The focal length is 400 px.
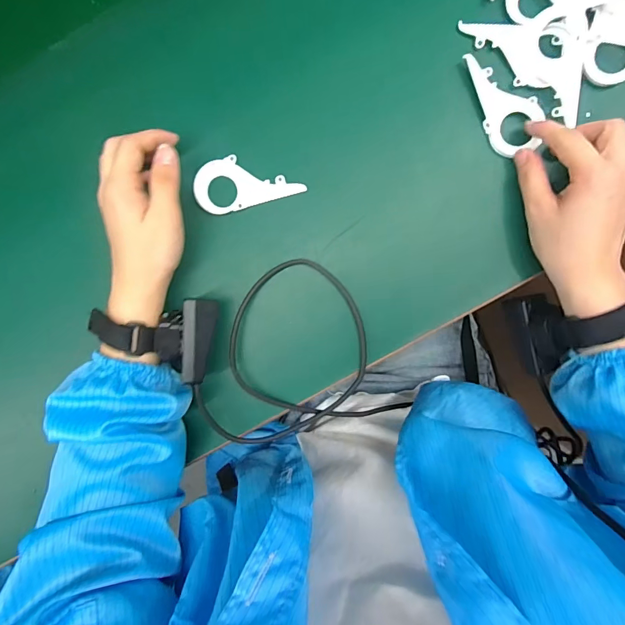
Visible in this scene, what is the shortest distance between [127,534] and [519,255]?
1.288 feet

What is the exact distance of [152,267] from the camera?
0.304 metres

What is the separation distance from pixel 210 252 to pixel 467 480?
0.263m

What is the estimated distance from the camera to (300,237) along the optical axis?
1.167 ft

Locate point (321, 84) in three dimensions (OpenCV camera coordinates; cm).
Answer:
(0.8, -19.9, 34.5)

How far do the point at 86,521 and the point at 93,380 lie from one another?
0.103 metres

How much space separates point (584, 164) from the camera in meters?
0.291

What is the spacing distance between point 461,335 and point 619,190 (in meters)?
0.229

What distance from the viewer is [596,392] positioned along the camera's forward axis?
30.9 cm

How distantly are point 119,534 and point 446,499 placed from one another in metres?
0.240

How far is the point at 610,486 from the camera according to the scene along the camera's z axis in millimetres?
332

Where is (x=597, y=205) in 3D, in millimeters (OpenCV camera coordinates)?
(203, -77, 289)

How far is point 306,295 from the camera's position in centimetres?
36.4

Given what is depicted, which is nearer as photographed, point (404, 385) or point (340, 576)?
point (340, 576)

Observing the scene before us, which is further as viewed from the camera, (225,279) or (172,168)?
(225,279)

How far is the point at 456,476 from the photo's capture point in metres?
0.258

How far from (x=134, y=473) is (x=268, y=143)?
0.970ft

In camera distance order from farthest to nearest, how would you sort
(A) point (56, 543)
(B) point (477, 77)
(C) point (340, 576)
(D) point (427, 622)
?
(B) point (477, 77) > (A) point (56, 543) > (C) point (340, 576) > (D) point (427, 622)

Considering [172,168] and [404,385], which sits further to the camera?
[404,385]

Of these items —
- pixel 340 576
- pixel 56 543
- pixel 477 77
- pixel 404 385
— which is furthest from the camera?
pixel 404 385

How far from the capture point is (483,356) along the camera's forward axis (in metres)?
0.509

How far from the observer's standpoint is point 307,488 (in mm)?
302

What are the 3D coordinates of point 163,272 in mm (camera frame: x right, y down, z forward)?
(-119, -32, 313)
